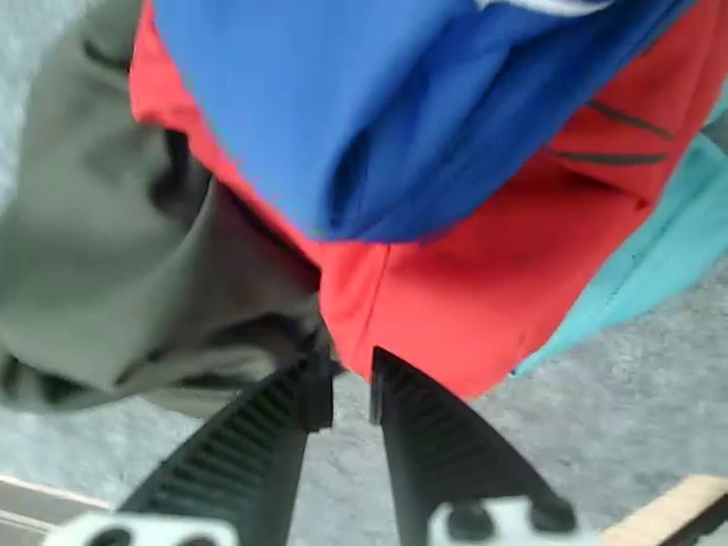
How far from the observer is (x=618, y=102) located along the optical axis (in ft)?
0.452

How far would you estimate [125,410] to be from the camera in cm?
25.8

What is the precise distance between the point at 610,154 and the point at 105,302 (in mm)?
146

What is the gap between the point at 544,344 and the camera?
0.176 m

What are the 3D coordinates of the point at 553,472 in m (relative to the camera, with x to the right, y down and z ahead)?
(0.084, 0.088, 0.228)

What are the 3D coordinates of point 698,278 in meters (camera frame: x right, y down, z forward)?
(0.129, 0.001, 0.197)

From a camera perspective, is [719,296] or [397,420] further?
[719,296]

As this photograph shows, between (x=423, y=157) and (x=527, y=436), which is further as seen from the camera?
(x=527, y=436)

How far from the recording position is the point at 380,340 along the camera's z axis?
0.174 metres

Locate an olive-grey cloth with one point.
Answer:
(102,228)

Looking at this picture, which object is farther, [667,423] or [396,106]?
[667,423]

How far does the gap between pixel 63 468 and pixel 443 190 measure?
10.08 inches

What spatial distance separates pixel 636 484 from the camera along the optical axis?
0.221m

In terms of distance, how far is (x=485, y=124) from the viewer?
0.452 feet

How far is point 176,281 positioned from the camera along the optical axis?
151mm

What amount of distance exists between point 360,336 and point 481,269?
0.159 ft

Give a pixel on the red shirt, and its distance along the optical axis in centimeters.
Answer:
[456, 286], 15.9 centimeters

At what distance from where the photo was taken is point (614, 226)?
148mm

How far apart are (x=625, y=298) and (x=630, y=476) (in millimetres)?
86
